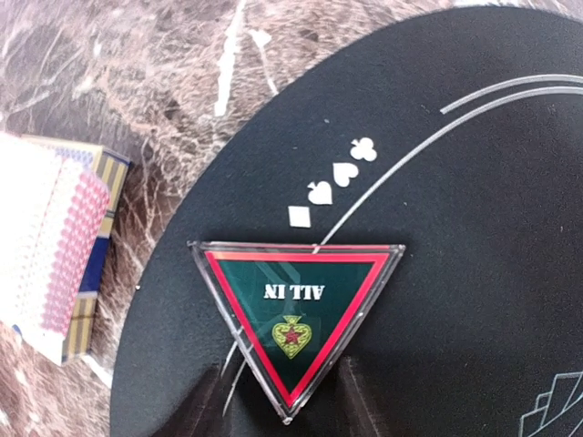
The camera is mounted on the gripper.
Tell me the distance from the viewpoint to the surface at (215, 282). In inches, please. ~4.0 inches
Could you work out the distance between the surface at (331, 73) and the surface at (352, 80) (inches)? ~0.3 inches
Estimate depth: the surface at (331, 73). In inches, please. ~4.4 inches
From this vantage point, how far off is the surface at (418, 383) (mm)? ~92 millimeters
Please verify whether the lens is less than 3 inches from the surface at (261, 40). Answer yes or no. no
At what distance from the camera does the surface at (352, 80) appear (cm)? ~11.1 centimeters
